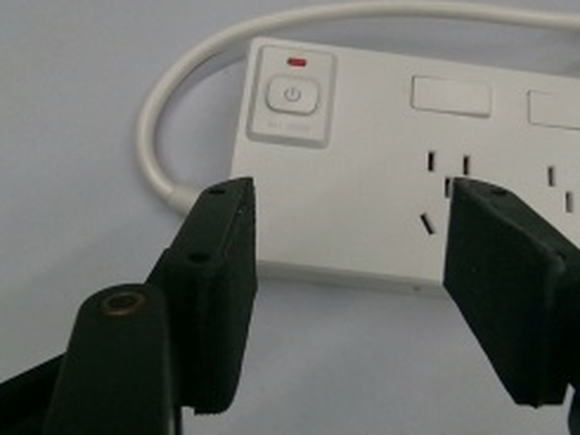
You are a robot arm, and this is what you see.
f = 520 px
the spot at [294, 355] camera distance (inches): 7.3
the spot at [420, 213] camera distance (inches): 6.9
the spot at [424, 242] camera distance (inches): 6.8
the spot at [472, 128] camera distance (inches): 7.2
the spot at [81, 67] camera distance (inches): 8.4
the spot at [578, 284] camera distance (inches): 2.9
